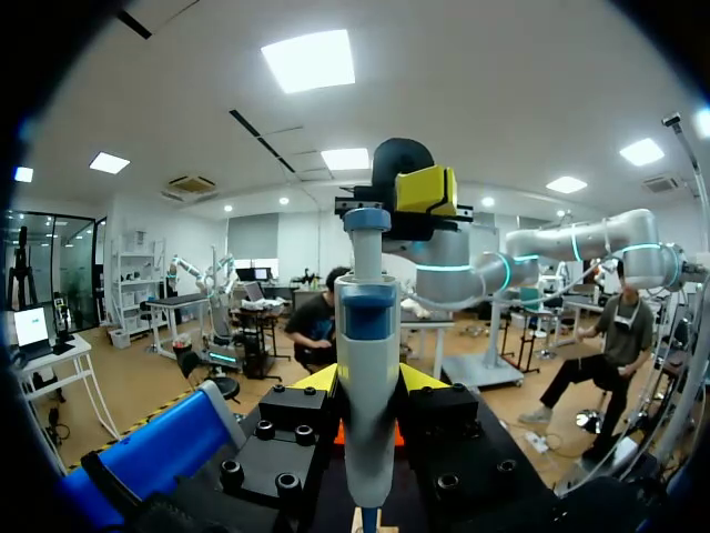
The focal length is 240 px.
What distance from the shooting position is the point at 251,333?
2523mm

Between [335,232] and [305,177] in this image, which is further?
[335,232]

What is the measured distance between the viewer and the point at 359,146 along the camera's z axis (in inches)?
101.59

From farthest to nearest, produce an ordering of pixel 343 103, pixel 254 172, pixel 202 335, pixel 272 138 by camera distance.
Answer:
pixel 254 172 > pixel 202 335 > pixel 272 138 > pixel 343 103

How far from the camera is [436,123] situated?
1.988 metres

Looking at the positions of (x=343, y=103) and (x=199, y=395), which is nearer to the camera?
(x=199, y=395)

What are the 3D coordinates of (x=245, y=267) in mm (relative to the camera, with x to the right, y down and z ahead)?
(-3094, -276, 5489)

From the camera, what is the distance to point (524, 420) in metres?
1.274

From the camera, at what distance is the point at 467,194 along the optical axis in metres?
4.036

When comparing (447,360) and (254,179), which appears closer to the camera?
(447,360)

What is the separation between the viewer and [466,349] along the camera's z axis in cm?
308.7

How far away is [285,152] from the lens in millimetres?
2586

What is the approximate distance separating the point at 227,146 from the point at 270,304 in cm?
195.3

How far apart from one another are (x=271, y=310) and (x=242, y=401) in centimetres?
93.3

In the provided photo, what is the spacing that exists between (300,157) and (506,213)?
16.484 ft

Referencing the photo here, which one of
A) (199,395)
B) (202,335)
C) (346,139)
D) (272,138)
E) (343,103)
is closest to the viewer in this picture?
(199,395)

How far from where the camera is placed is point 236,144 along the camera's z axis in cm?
214.4

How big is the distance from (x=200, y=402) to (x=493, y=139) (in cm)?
306.1

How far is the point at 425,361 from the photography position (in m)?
2.810

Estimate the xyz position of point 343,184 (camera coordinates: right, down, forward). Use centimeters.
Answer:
(-38.6, -155.2, 371.7)

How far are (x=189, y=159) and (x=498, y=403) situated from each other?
439.0 cm

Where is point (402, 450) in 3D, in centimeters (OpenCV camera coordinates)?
(8.0, 38.9, 42.4)

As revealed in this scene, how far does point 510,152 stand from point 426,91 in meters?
1.569
